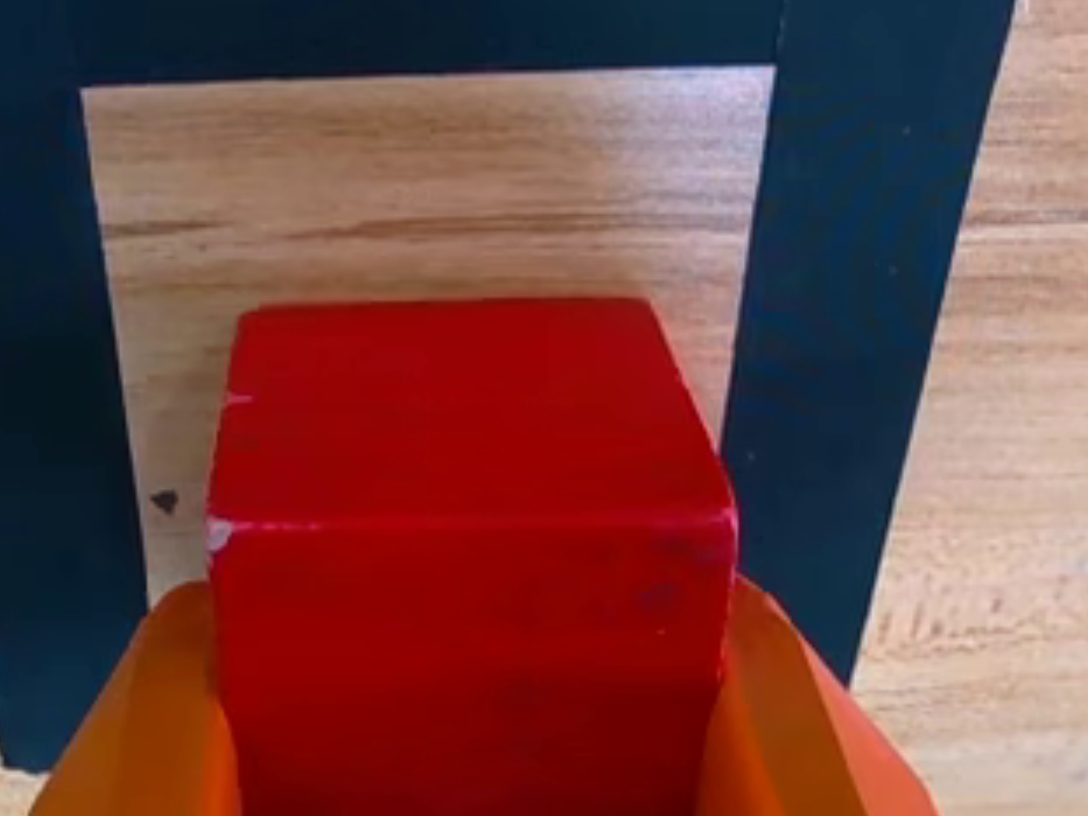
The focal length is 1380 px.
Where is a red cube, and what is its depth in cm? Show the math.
Position in the image: (467, 499)
Edge pixels: (215, 601), (729, 587)
Span in pixels = √((729 - 215)² + (601 - 587)²) = 514 px
True span ≈ 4.0 cm
Depth = focal length · true span / span in pixels = 1380 · 4.0 / 514 = 10.7 cm
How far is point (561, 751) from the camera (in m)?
0.115
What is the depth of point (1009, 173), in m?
0.128
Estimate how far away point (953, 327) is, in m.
0.137
